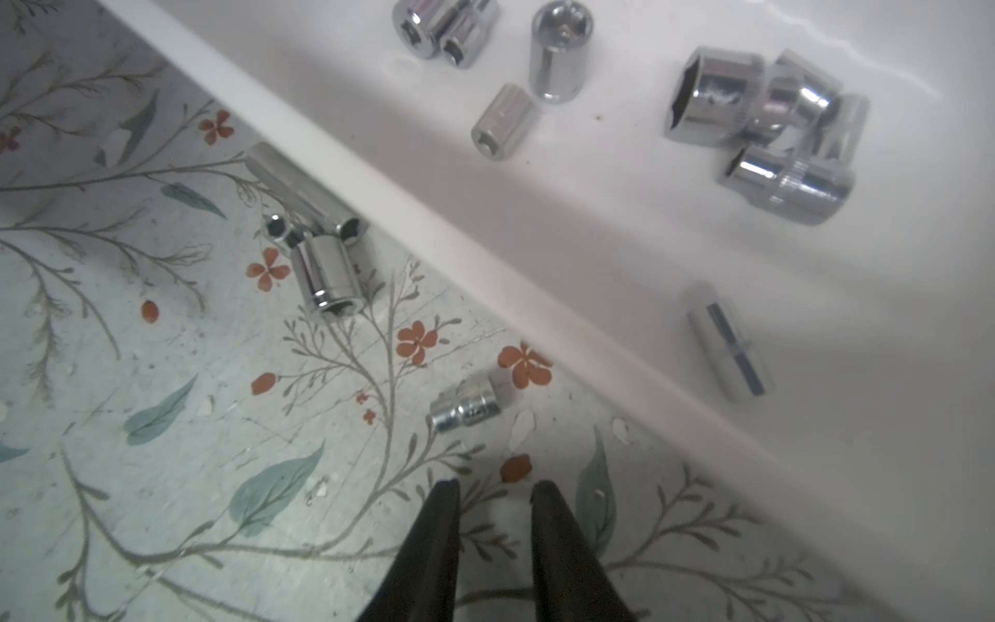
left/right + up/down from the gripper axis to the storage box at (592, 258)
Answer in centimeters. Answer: right by 3.2; up by 5.0
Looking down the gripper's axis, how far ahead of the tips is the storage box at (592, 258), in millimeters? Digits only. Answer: 46
